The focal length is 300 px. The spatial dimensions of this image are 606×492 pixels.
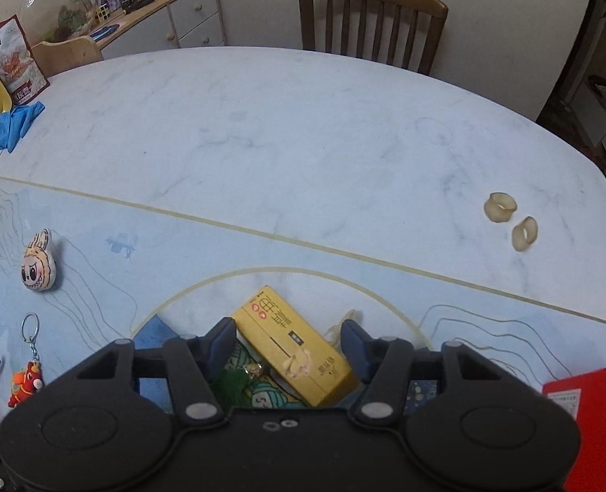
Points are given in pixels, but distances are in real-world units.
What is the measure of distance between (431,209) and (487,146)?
0.448 feet

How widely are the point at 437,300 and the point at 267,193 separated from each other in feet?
0.518

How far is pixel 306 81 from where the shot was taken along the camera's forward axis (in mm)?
322

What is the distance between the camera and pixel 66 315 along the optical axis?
19.0 centimetres

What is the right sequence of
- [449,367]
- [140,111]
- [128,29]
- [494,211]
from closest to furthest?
[449,367], [494,211], [140,111], [128,29]

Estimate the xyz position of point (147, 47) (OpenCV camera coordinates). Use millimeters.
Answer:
(-398, -527, 571)

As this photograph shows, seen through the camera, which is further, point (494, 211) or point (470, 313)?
point (494, 211)

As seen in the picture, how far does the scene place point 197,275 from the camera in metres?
0.208

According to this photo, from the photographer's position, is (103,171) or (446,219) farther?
(103,171)

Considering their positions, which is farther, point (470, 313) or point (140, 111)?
point (140, 111)

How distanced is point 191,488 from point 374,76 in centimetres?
40.9

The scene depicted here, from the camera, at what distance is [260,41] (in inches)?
36.88

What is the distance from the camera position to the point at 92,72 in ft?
1.325

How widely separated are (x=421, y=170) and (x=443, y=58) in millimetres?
912

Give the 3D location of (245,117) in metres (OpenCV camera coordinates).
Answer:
(-0.059, -0.137, 0.291)

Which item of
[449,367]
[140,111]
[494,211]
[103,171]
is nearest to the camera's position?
[449,367]

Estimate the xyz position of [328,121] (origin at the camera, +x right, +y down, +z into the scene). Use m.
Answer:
(0.027, -0.127, 0.285)

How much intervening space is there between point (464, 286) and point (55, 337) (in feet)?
1.107

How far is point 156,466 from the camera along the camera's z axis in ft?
0.122

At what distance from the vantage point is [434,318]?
7.57 inches

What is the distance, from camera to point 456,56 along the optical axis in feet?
2.595

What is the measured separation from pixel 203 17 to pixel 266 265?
1000 millimetres

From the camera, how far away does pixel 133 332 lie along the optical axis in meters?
0.187
